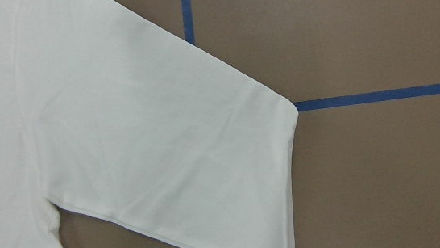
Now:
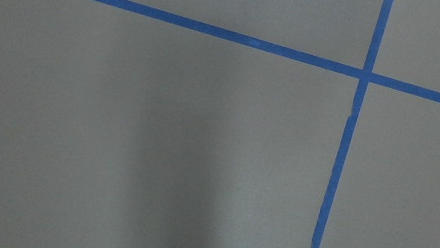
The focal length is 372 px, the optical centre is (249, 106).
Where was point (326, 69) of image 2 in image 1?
out of view
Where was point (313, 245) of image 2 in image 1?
out of view
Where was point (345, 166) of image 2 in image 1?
out of view
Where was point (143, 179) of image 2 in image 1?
out of view
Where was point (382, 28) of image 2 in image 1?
out of view
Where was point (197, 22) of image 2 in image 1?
[413, 88]
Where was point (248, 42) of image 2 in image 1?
out of view
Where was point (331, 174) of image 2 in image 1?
out of view
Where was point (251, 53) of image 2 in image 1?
out of view
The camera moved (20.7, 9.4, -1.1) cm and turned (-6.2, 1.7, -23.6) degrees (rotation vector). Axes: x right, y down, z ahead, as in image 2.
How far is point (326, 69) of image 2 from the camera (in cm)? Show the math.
Match in image 1: out of view, so can't triangulate
Depth ≈ 38.6 cm
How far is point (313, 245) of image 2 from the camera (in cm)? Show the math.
Match in image 1: out of view, so can't triangulate
Depth ≈ 38.9 cm
